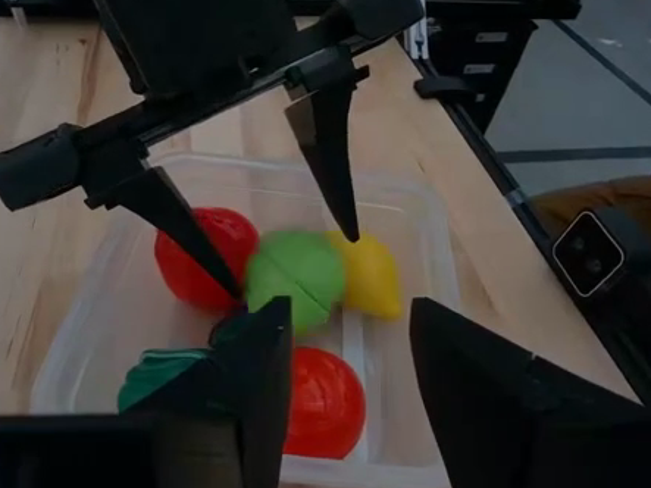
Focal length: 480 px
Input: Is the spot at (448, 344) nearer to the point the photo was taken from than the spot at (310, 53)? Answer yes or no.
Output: yes
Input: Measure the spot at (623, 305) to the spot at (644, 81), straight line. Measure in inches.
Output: 117.5
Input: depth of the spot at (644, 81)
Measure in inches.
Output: 104.4
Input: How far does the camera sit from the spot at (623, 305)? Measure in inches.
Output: 11.7
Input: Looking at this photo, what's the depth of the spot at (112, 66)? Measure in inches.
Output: 18.4
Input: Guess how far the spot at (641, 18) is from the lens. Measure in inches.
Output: 131.2
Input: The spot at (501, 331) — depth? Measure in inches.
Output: 12.0
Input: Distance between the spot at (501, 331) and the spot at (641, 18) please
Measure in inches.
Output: 158.1
